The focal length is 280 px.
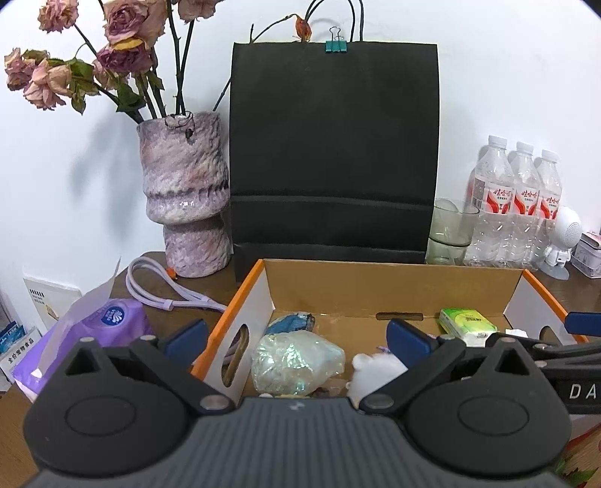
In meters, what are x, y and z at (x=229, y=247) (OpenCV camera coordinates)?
(-0.115, -0.008, 0.460)

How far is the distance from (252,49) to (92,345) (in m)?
0.347

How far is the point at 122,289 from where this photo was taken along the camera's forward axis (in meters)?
0.381

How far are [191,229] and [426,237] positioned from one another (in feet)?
1.068

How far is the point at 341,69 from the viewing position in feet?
0.926

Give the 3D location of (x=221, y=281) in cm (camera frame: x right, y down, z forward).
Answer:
(-11.6, 4.4, 41.0)

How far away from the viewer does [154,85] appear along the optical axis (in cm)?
27.3

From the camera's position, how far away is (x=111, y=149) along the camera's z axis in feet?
1.513

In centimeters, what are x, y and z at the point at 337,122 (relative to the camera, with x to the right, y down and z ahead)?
(4.7, -15.2, 30.5)

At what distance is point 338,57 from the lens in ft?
0.913

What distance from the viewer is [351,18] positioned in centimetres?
32.1

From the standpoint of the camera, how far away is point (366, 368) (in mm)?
196

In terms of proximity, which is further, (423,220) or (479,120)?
(479,120)

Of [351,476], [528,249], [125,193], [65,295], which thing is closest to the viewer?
[351,476]

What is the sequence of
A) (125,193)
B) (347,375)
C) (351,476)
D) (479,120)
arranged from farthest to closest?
(125,193) → (479,120) → (347,375) → (351,476)

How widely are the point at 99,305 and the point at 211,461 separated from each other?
0.240 meters

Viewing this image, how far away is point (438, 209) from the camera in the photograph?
0.371 m

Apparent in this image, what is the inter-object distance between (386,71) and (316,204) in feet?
0.618

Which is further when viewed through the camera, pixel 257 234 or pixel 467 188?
pixel 467 188

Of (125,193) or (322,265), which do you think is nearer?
(322,265)

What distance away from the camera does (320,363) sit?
0.201m

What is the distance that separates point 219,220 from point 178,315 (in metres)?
0.161

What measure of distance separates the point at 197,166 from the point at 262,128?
10.2 cm
